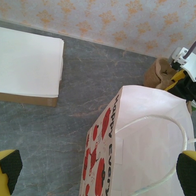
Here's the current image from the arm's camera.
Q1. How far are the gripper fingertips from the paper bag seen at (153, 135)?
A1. 26.0 cm away.

